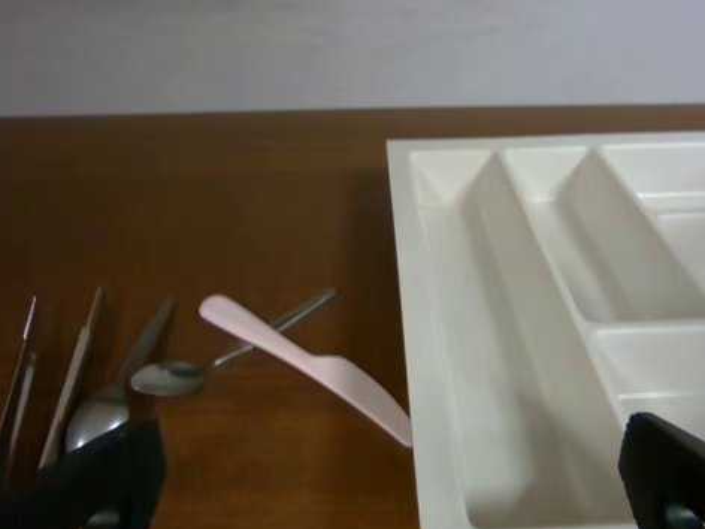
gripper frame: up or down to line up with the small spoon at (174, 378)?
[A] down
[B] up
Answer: [A]
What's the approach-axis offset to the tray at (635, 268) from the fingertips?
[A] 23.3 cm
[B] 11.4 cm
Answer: [A]
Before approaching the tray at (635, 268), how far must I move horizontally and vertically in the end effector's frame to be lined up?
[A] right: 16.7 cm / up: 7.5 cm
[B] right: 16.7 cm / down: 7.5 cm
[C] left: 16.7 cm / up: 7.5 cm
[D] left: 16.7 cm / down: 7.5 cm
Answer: [B]
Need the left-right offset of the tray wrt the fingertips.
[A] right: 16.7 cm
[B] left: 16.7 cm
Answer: [A]
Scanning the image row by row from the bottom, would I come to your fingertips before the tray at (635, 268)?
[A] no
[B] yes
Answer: [B]
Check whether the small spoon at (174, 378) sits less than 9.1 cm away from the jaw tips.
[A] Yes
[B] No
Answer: [B]
